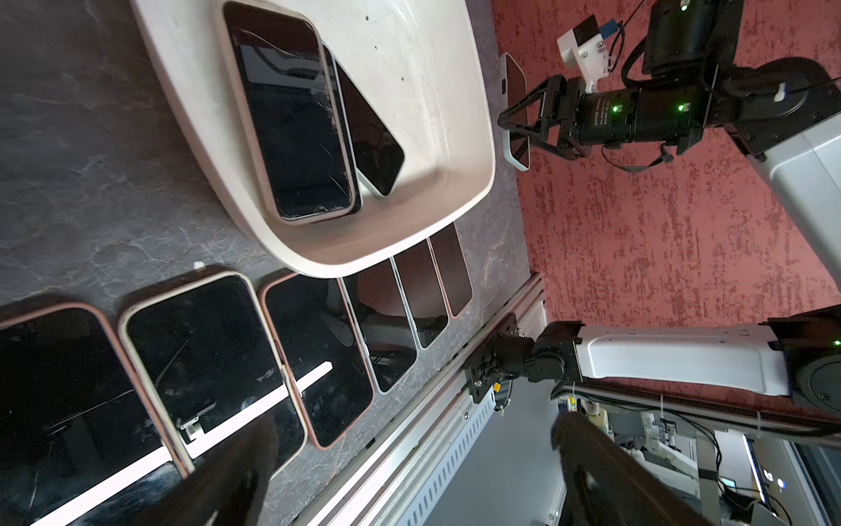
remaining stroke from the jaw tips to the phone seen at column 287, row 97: 0.204 m
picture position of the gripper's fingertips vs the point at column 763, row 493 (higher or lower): higher
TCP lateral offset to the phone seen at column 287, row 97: left 0.104 m
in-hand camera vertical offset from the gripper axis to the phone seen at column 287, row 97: up 0.091 m
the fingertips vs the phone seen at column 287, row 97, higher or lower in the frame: lower
